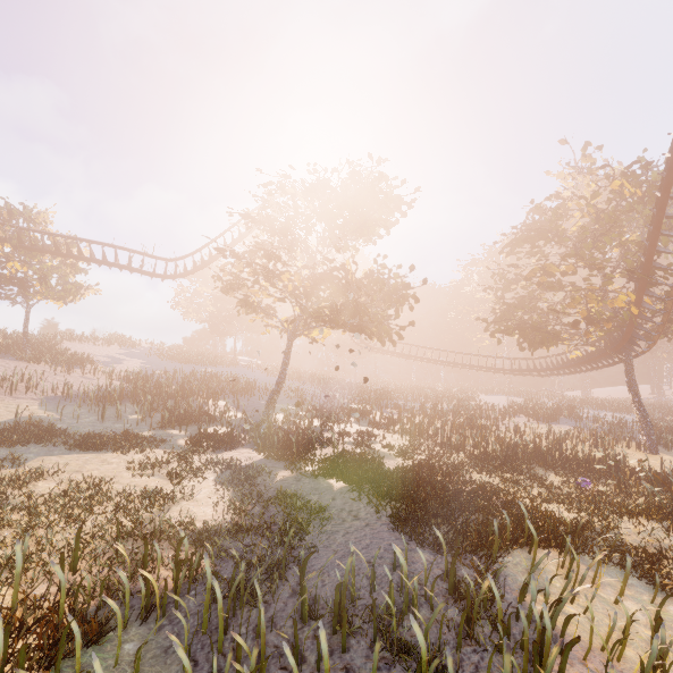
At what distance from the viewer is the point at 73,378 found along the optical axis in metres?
25.4

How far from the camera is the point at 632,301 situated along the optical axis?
21.1 metres

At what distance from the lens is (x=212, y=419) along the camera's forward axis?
2098 cm

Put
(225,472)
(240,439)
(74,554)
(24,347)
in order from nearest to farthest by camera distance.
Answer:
1. (74,554)
2. (225,472)
3. (240,439)
4. (24,347)

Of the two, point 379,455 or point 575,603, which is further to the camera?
point 379,455

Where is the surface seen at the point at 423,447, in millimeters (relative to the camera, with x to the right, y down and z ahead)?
(4872, 6247, 20459)

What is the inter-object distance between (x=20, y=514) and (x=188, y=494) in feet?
13.2

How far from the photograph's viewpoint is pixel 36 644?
485cm

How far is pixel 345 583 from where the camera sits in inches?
235

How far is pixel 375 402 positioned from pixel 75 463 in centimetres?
2288

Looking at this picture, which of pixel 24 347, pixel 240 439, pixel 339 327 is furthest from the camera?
pixel 24 347

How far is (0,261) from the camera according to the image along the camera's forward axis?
83.5ft

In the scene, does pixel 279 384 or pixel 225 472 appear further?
pixel 279 384

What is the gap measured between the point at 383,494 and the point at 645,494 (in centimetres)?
1216

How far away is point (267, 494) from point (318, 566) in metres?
3.83

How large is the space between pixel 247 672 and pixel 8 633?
3172 mm

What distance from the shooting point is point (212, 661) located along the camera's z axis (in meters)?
4.80

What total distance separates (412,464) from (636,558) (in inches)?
291

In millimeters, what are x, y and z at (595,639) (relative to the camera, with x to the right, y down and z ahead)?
(4778, 5610, 6813)

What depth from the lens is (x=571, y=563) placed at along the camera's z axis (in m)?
8.48

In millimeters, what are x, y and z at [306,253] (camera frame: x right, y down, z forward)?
(-1735, -4785, 20998)

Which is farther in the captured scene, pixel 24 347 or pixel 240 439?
pixel 24 347

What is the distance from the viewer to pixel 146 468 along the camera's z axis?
12.7 metres
